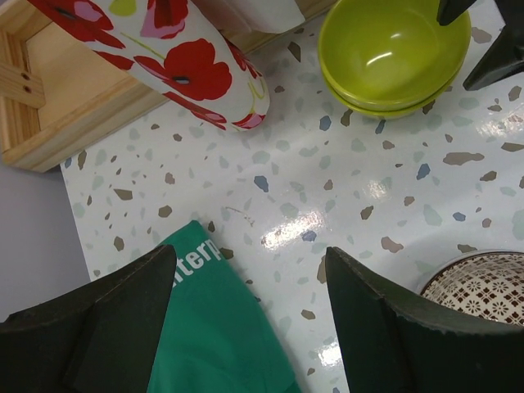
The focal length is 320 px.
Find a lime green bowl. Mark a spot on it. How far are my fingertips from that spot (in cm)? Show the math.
Where the fingertips would meet: pixel (249, 251), depth: about 14.8 cm
Lime green bowl: pixel (386, 53), depth: about 29.3 cm
Ahead = object depth - fingertip depth = 29.3 - 14.8 = 14.5 cm
Right of the fingertips: about 11.9 cm
Down from the fingertips: about -15.9 cm
Total distance = sqrt(ahead^2 + right^2 + down^2) = sqrt(14.5^2 + 11.9^2 + (-15.9)^2) = 24.6 cm
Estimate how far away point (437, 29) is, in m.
0.26
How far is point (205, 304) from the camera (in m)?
0.28
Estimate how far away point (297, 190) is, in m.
0.33
